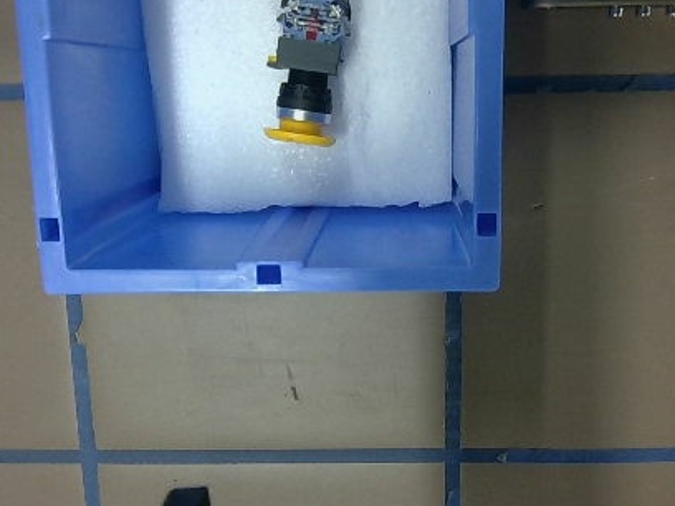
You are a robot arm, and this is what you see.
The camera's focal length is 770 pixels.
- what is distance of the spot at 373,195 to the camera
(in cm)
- roughly 44.6 cm
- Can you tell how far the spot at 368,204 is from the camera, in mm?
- roughly 448 mm
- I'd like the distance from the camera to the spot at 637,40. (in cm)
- roughly 43.7 cm
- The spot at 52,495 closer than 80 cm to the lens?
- yes
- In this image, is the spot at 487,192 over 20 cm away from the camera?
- yes
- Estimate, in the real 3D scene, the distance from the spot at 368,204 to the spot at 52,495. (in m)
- roughly 0.309 m
